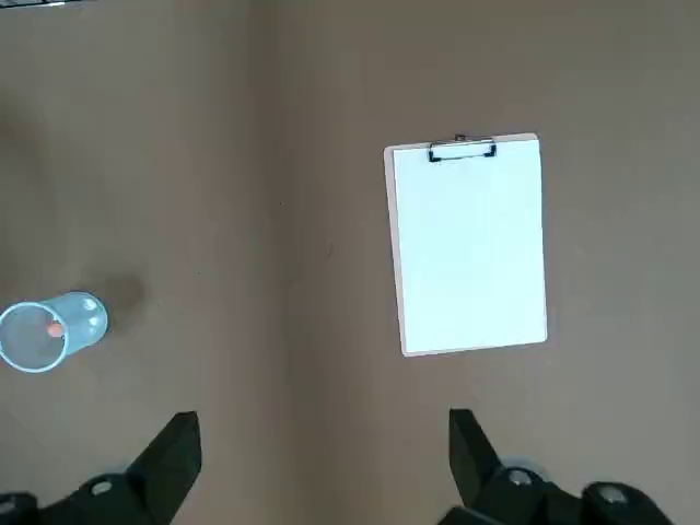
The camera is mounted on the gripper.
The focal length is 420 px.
If you stretched a string from the spot at x=410, y=16 straight to the spot at x=639, y=502, how long would it be? A rough figure will do.
Answer:
About 63cm, straight-line.
What depth does the camera see the spot at x=95, y=374 at? A rough figure will do.
Answer:
Roughly 63cm from the viewpoint.
What is the distance between the camera and the spot at x=410, y=16? A rough figure will do.
Answer:
Its depth is about 58cm.
Looking at this photo, is the spot at x=525, y=424 or the spot at x=508, y=494 farther from where the picture was taken?
Answer:
Farther: the spot at x=525, y=424
Please report the distance between the lens and the spot at x=639, y=502. A rough figure will do.
Answer:
Around 9cm.
What's the camera depth reading for the spot at x=451, y=337? A rough figure will do.
Answer:
Looks like 63cm.
